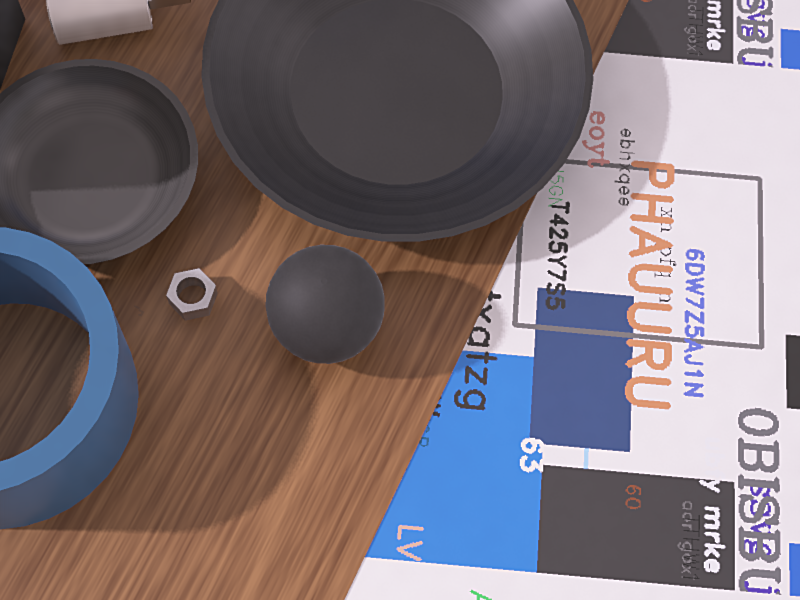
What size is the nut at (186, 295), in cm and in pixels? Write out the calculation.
Actual size ≈ 1.8 cm
Opposite edges: (168, 299), (216, 289)
Apparent size = √((216 − 168)² + (299 − 289)²) = 49 px
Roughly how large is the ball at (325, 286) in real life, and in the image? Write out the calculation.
Actual size ≈ 4.2 cm
Opposite edges: (325, 245), (325, 363)
Apparent size = 363 − 245 = 118 px
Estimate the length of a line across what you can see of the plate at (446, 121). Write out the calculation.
Actual size ≈ 14.1 cm
Opposite edges: (211, 121), (585, 121)
Apparent size = 585 − 211 = 374 px
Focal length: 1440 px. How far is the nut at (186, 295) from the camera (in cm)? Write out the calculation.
Depth = focal length × actual size ÷ apparent size = 1440 × 1.8 ÷ 49 = 52.9 cm
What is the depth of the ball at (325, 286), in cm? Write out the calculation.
Depth = focal length × actual size ÷ apparent size = 1440 × 4.2 ÷ 118 = 51.3 cm
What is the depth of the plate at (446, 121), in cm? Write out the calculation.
Depth = focal length × actual size ÷ apparent size = 1440 × 14.1 ÷ 374 = 54.3 cm
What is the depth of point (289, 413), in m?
0.52
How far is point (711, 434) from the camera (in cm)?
52.6
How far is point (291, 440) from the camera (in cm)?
51.9
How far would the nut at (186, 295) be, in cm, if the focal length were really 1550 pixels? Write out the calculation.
Depth = focal length × actual size ÷ apparent size = 1550 × 1.8 ÷ 49 = 56.9 cm
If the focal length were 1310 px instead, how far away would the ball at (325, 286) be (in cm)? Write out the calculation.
Depth = focal length × actual size ÷ apparent size = 1310 × 4.2 ÷ 118 = 46.6 cm
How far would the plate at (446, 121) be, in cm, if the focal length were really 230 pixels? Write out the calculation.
Depth = focal length × actual size ÷ apparent size = 230 × 14.1 ÷ 374 = 8.7 cm
